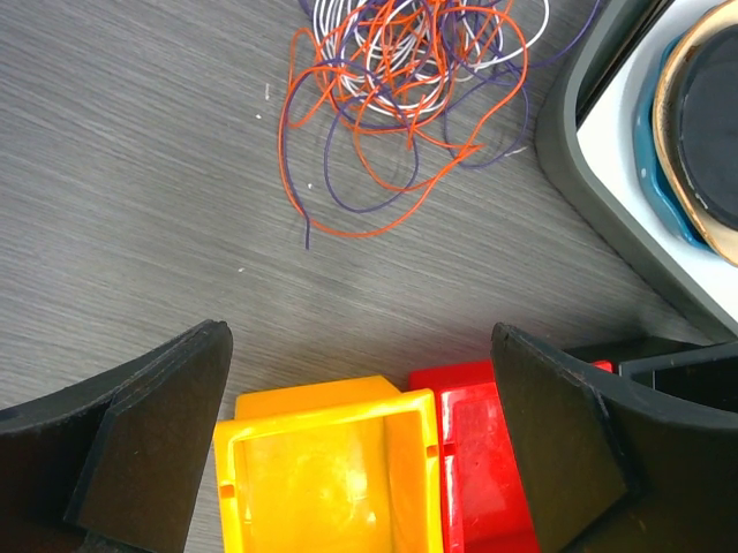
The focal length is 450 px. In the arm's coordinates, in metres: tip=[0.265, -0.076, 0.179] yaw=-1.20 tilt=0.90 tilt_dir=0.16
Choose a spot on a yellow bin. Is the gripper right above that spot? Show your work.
Yellow bin: pixel (326, 467)
Spot straight below the gripper: (300, 305)
Offset right in the image: about 0.017 m
Offset up in the image: about -0.113 m
Image right, in the arm's axes = (cos(yaw), sin(yaw)) = (cos(-1.20), sin(-1.20)) = (0.362, -0.932)
Image up, in the arm's axes = (-sin(yaw), cos(yaw)) = (0.932, 0.362)
Move = offset right * image right + offset up * image up = 0.017 * (0.362, -0.932) + (-0.113) * (0.932, 0.362) = (-0.099, -0.057) m
Goal = tip + move = (0.265, -0.076) + (-0.099, -0.057) = (0.166, -0.133) m
Length of the move = sqrt((-0.099)^2 + (-0.057)^2) = 0.114 m
Lined up (within 0.02 m)? 0.114 >= 0.02, so no
